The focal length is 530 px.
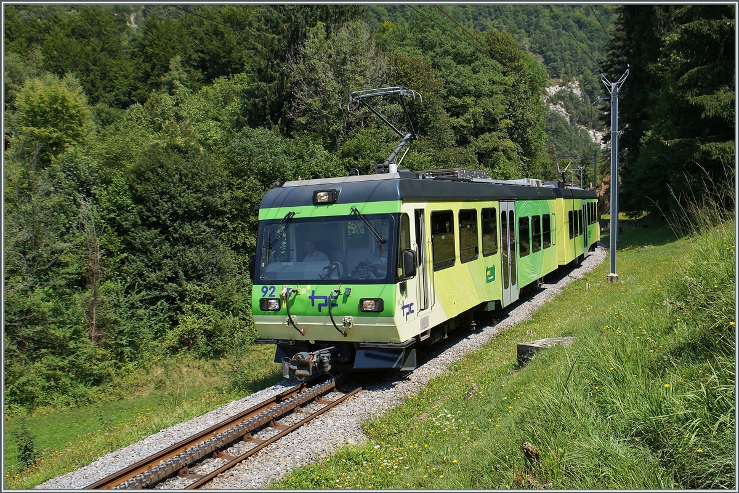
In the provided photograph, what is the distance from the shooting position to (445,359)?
31.1ft

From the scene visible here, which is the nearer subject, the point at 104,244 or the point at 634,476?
the point at 634,476

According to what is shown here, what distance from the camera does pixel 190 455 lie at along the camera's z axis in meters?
5.68

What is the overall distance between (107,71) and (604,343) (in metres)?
56.0

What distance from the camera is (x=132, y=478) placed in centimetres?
525

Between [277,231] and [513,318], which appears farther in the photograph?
[513,318]

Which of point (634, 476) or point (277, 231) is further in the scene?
point (277, 231)

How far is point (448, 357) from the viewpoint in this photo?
9578mm

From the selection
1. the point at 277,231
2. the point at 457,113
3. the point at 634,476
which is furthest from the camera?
the point at 457,113

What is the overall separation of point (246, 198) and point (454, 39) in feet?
109

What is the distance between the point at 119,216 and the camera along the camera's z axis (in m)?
19.9

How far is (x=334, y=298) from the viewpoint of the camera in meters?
7.74

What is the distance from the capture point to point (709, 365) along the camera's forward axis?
14.8 ft

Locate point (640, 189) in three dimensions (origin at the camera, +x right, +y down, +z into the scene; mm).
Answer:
(18211, -3812, 35938)

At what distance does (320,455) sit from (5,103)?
3978 centimetres

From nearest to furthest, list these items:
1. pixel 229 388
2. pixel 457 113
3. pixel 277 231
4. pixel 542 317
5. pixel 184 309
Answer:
pixel 277 231
pixel 229 388
pixel 542 317
pixel 184 309
pixel 457 113

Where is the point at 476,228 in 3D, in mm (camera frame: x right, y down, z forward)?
(2111, -351, 10492)

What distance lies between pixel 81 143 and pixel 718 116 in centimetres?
3281

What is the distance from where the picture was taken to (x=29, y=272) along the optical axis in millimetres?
17422

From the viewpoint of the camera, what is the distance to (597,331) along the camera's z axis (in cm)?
730

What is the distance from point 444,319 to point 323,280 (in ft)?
7.93

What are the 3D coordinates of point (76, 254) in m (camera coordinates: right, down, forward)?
(-10.22, 0.28, 18.61)

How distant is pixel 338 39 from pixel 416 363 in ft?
71.0
